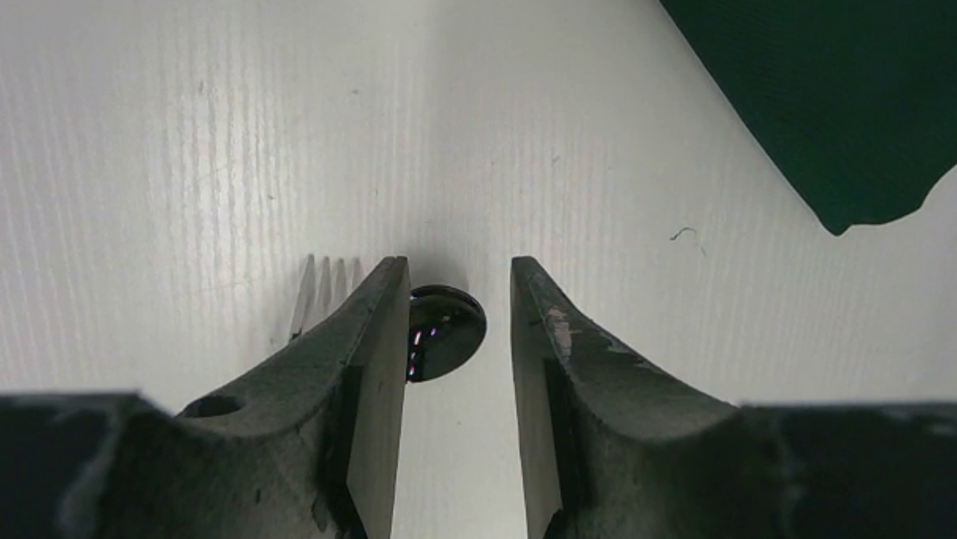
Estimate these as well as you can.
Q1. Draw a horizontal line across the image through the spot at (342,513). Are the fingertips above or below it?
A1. above

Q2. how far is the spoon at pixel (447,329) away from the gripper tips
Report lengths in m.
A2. 0.109 metres

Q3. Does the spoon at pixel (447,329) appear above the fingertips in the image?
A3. no

